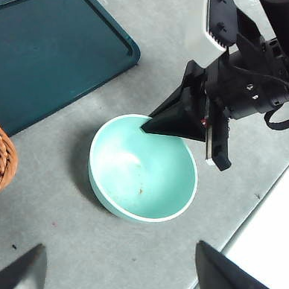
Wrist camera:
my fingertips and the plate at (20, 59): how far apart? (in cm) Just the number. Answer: 35.1
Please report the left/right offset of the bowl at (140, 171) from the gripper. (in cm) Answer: 2.0 to the right
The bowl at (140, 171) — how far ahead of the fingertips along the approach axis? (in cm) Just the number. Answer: 27.7
